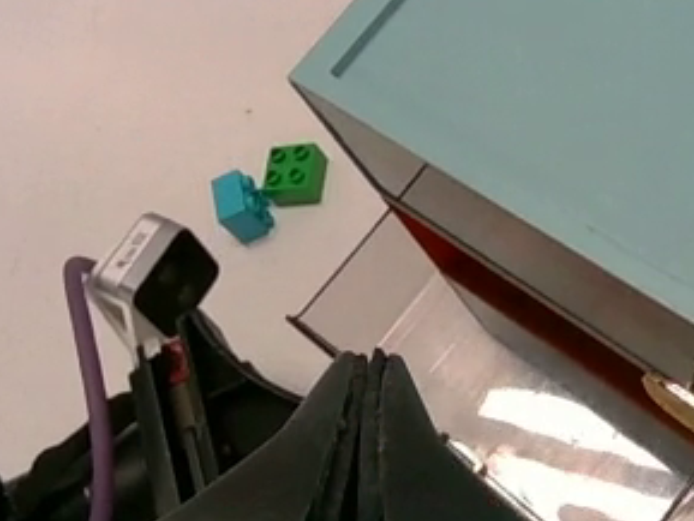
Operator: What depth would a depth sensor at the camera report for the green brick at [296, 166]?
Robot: 22.7 inches
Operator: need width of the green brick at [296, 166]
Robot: 1.5 inches
